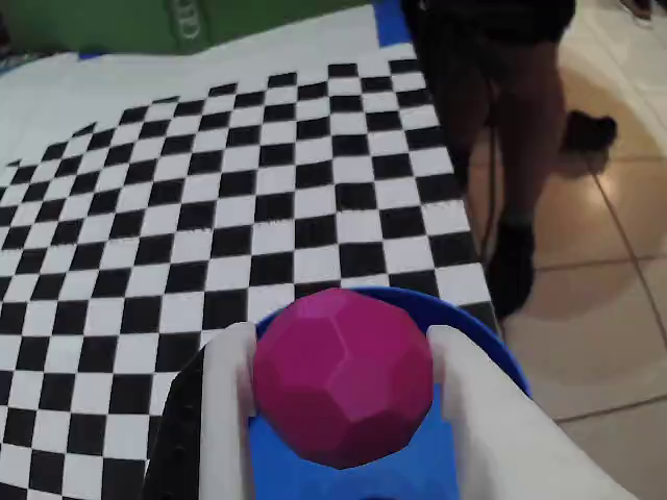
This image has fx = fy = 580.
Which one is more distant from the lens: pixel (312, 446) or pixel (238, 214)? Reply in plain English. Farther: pixel (238, 214)
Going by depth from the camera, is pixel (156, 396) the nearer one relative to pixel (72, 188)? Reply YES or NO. YES
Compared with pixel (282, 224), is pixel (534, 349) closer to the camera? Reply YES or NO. NO
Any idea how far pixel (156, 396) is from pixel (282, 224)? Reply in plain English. Straight line: 10.4 cm.
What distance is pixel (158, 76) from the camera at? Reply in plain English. Its depth is about 37.6 cm.
